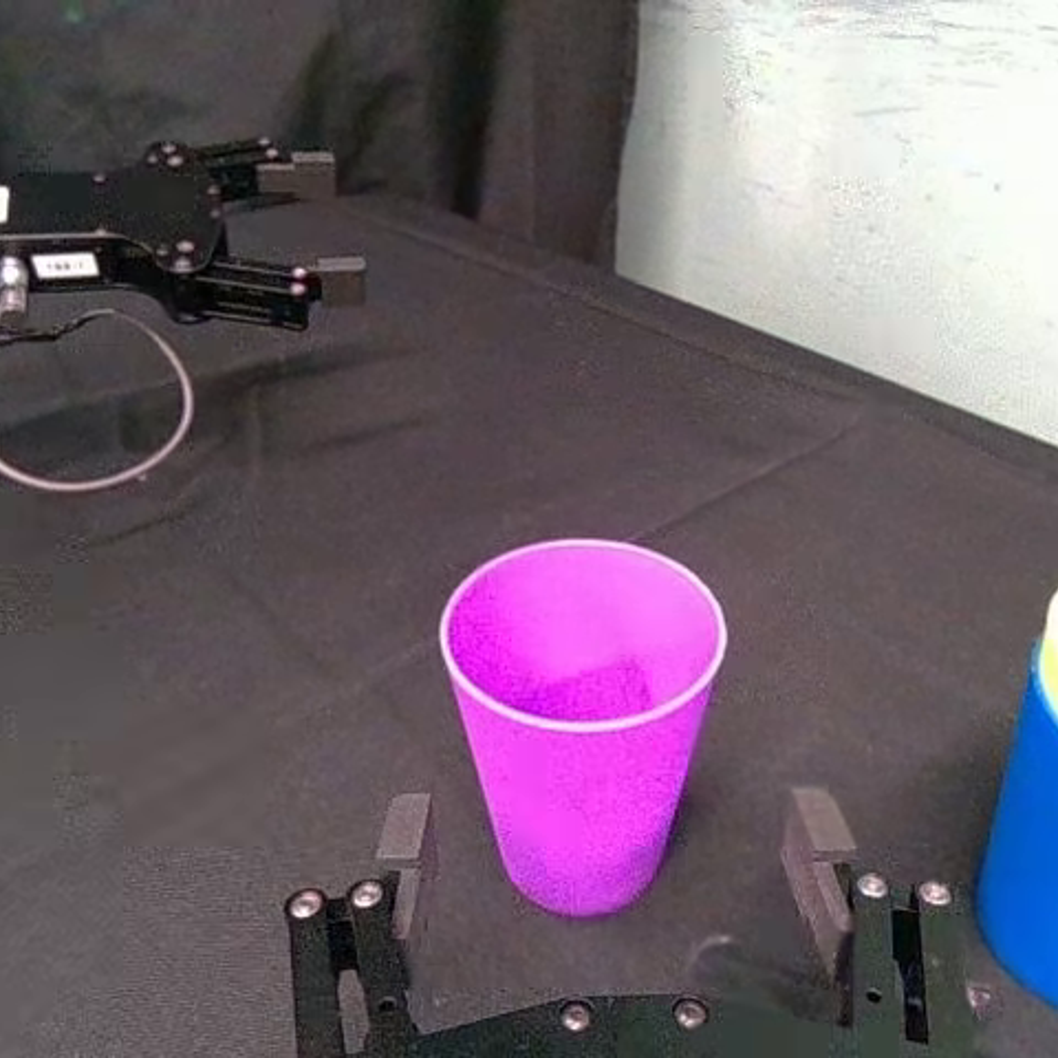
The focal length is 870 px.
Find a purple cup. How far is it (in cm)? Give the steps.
Location: (583, 644)
Endpoints: (556, 540), (652, 877)
Size in the image = sqrt((652 - 556)^2 + (877 - 540)^2) = 350 px
Actual size: about 9.1 cm
Distance = focal length * actual size / size in the image = 870 * 9.1 / 350 = 22.6 cm
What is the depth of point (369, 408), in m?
0.46
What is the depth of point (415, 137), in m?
0.79
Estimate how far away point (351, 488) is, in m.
0.40
